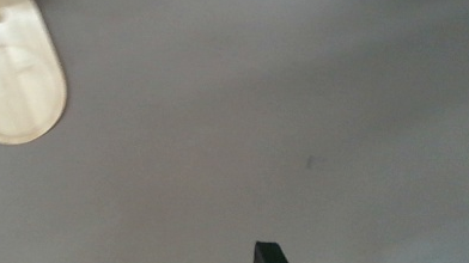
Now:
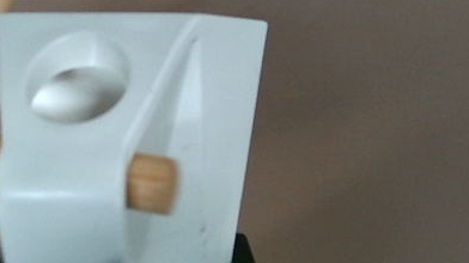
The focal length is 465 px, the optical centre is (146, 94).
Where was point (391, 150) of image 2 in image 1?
[189, 96]
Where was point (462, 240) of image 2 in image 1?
[221, 158]
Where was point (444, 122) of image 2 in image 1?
[224, 86]
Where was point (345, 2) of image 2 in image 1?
[178, 3]
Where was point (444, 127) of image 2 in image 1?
[223, 89]
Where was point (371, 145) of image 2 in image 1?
[178, 90]
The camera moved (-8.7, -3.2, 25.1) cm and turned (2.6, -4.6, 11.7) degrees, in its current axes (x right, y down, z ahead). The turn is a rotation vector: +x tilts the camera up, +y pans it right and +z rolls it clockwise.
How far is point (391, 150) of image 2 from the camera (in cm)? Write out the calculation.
Same point in image 1: (189, 96)
Lens distortion: small
With the camera's turn undone = (189, 96) rotated by (-2.6, 4.6, -11.7) degrees = (228, 104)
Parallax in x = 228 − 391 = -163 px
Pixels from centre = 228 − 146 = 82 px
Depth = (focal length × move right − pixels from centre × move ahead) ÷ parallax = (465 × (-8.7) − 82 × 25.1) ÷ (-163) = (-4045.5 − 2058.2) ÷ (-163) = -6103.7 ÷ (-163) = 37.4 cm
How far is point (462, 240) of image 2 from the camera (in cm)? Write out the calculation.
Same point in image 1: (221, 158)
Lens distortion: small
With the camera's turn undone = (221, 158) rotated by (-2.6, 4.6, -11.7) degrees = (274, 160)
Parallax in x = 274 − 462 = -188 px
Pixels from centre = 274 − 146 = 128 px
Depth = (focal length × move right − pixels from centre × move ahead) ÷ parallax = (465 × (-8.7) − 128 × 25.1) ÷ (-188) = (-4045.5 − 3212.8) ÷ (-188) = -7258.3 ÷ (-188) = 38.6 cm
